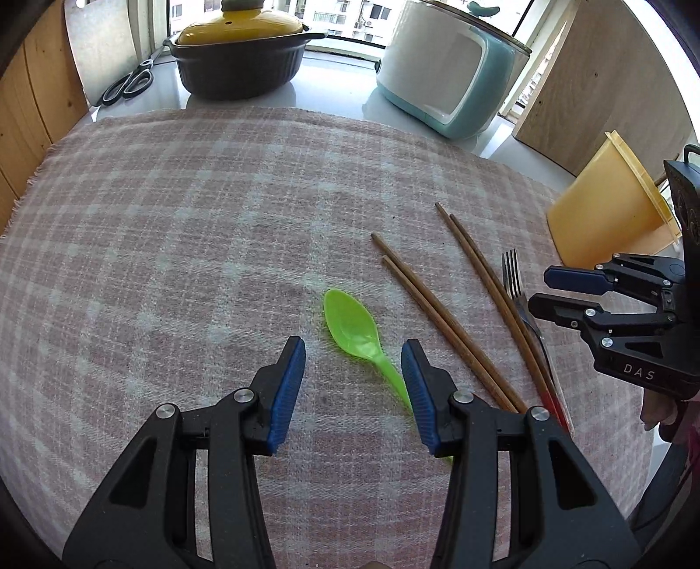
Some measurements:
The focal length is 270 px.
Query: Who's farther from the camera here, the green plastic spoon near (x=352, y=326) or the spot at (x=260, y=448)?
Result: the green plastic spoon near (x=352, y=326)
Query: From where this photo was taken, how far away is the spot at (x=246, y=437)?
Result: 0.06 m
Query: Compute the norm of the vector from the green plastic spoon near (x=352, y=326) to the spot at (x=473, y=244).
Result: 0.12 m
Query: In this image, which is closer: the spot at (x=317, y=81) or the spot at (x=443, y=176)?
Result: the spot at (x=443, y=176)
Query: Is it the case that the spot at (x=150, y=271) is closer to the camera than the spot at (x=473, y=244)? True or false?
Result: true
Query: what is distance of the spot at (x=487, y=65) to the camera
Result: 0.16 m
